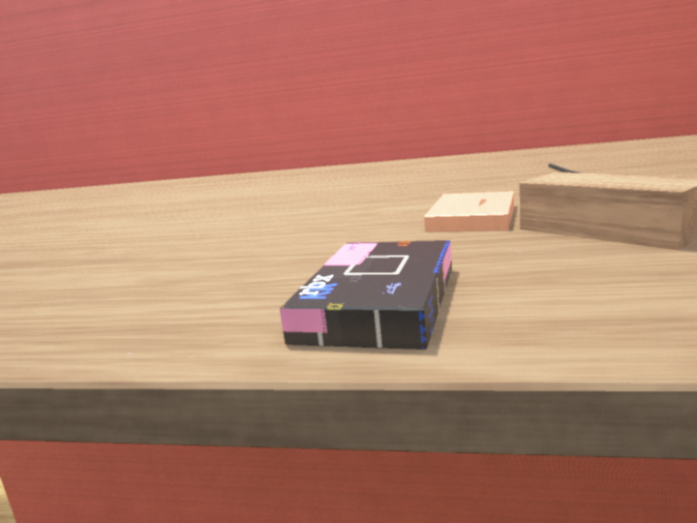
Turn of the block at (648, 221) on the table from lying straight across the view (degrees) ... 51°
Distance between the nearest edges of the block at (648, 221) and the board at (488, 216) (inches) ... 0.3 inches
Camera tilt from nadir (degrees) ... 73°
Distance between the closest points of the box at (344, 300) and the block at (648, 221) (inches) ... 3.8 inches
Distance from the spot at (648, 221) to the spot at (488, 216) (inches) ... 4.1 inches
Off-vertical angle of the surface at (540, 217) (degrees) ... 0°
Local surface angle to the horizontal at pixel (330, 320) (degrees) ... 90°
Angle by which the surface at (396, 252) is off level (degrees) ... 0°
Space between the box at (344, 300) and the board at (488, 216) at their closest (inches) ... 3.5 inches
